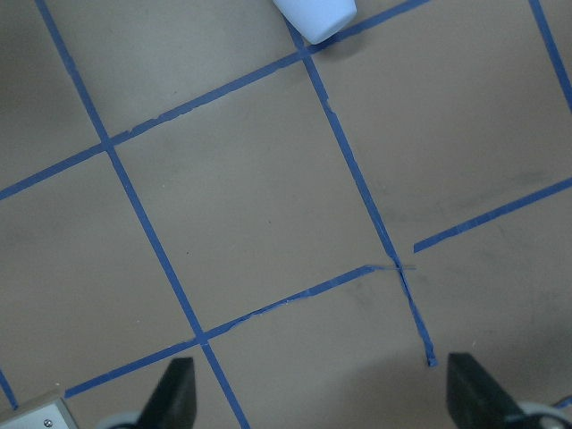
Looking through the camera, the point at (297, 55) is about 442 millimetres away.
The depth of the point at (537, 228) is 451 millimetres.
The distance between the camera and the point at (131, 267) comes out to 475 millimetres.
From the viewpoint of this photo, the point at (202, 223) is 466 millimetres away.
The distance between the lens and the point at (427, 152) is 447 millimetres.
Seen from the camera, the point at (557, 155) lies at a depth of 441 millimetres.
